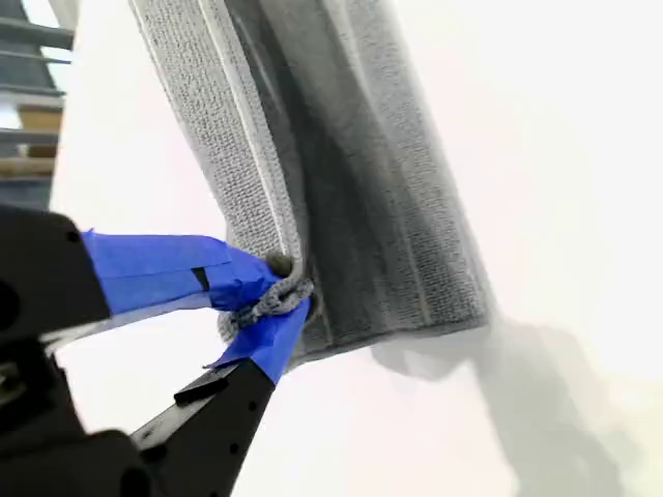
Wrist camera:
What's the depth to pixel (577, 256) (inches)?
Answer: 7.0 in.
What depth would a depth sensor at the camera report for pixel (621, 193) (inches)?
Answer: 6.5 in.
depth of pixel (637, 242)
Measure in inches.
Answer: 6.4 in.
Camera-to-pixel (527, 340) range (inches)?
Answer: 7.4 in.
